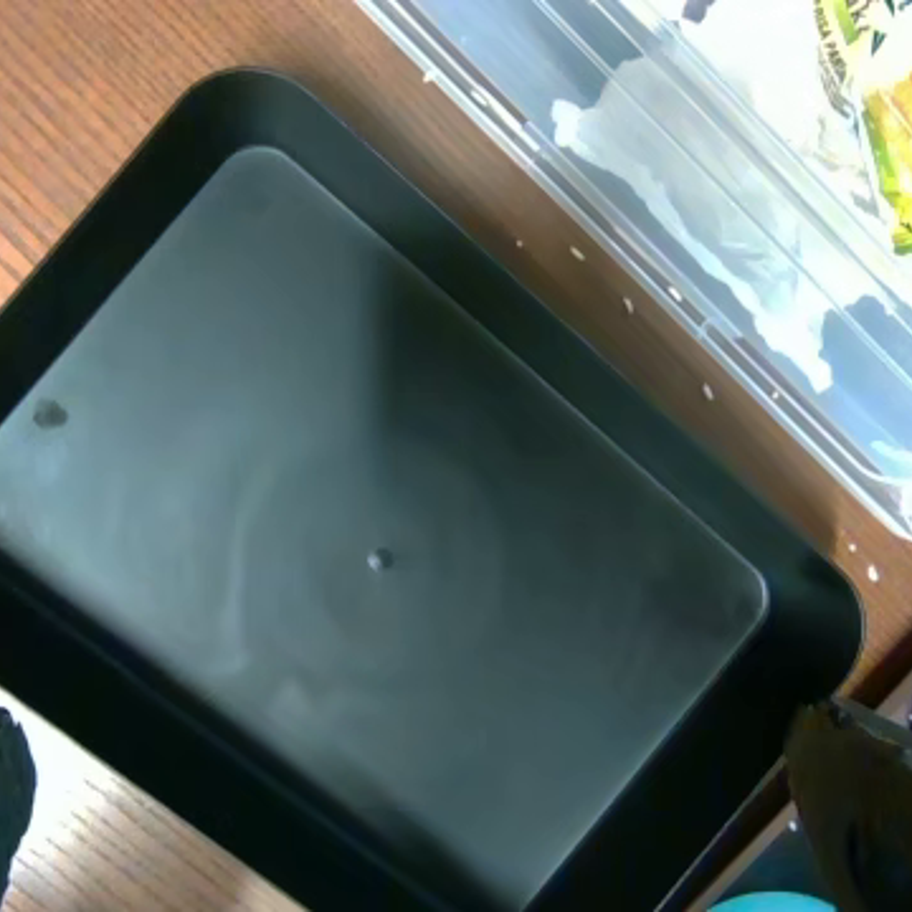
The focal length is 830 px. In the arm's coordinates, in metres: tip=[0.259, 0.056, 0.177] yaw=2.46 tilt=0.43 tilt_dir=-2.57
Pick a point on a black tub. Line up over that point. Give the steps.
Black tub: at (282, 505)
Going straight down, the gripper lands at: (323, 528)
Gap right in the picture ≈ -0.013 m
Gap up in the picture ≈ 0.008 m
Picture right, in the arm's axes = (cos(yaw), sin(yaw)) = (cos(2.46), sin(2.46)) = (-0.777, 0.630)
Picture up, in the arm's axes = (-sin(yaw), cos(yaw)) = (-0.630, -0.777)
Move = gap right × picture right + gap up × picture up = -0.013 × (-0.777, 0.630) + 0.008 × (-0.630, -0.777) = (0.005, -0.014) m
New position = tip + move = (0.259, 0.056) + (0.005, -0.014) = (0.264, 0.042) m
Distance to move = √(0.005² + (-0.014)²) = 0.015 m
Already lined up (within 0.02 m)? 0.015 < 0.02, so yes
